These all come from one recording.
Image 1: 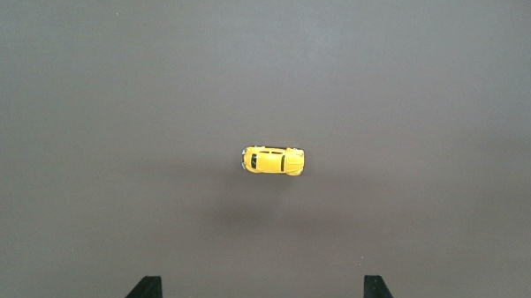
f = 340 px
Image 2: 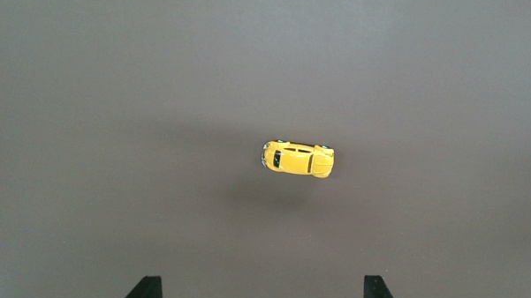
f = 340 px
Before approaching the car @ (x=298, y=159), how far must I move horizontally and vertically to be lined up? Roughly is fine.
3 centimetres to the right, then 2 centimetres up
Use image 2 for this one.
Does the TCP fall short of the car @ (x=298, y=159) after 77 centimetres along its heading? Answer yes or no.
no
